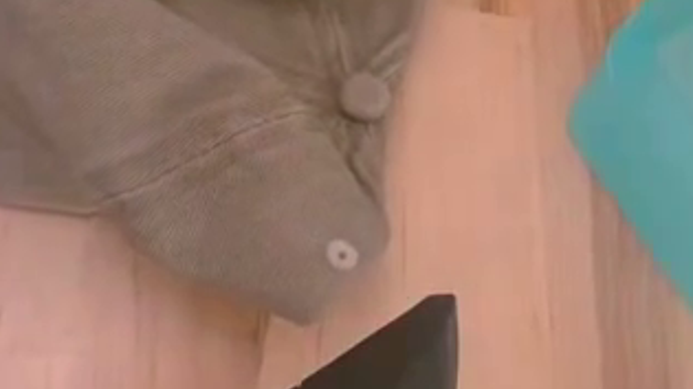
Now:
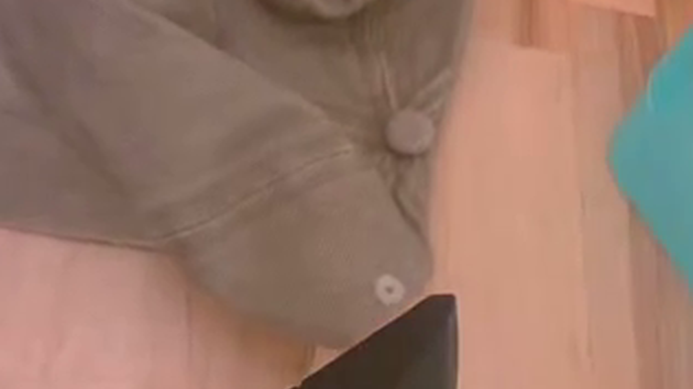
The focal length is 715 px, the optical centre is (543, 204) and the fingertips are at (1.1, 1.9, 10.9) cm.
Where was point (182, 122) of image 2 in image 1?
[121, 78]
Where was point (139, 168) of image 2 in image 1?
[74, 127]
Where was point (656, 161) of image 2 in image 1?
[617, 127]
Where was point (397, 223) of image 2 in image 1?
[351, 188]
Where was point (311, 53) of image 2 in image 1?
[259, 13]
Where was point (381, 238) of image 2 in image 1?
[334, 203]
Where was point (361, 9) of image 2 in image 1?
out of view
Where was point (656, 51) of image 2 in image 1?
[618, 16]
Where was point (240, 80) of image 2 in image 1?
[184, 36]
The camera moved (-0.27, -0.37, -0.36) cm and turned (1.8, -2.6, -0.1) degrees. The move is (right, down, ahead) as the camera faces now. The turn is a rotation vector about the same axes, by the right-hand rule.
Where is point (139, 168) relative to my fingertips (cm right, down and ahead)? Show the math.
Match in image 1: (74, 127)
Lens distortion: small, but the shift is too small to rely on once the turn is undone
Estimated depth ≈ 16.7 cm
Right of the camera = (x - centre x) × depth / focal length = (139 - 543) × 16.7 / 715 = -9.4 cm
Down from the camera = (y - centre y) × depth / focal length = (168 - 204) × 16.7 / 715 = -0.8 cm
From the fingertips = (right, down, depth) - fingertips = (-9.4, -0.8, 16.7) - (1.1, 1.9, 10.9) = (-10.5, -2.7, 5.8) cm
Would the fingertips close on that exact spot? no
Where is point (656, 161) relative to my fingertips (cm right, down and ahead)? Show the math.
Match in image 1: (617, 127)
Lens distortion: small
Without the rotation = (617, 127) rotated by (-1.8, 2.6, 0.1) degrees = (650, 149)
Shift in y = 149 - 161 = -12 px
Pixels from centre = 149 - 204 = -55 px
Depth = (focal length × move down - pixels from centre × move ahead) / shift = (715 × (-0.37) - (-55) × (-0.36)) / (-12) = (-264.55 - 19.8) / (-12) = -284.35 / (-12) = 23.7 cm
Right of the camera = (x - centre x) × depth / focal length = (656 - 543) × 23.7 / 715 = 3.7 cm
Down from the camera = (y - centre y) × depth / focal length = (161 - 204) × 23.7 / 715 = -1.4 cm
From the fingertips = (right, down, depth) - fingertips = (3.7, -1.4, 23.7) - (1.1, 1.9, 10.9) = (2.6, -3.3, 12.8) cm
Would the fingertips close on that exact spot? no
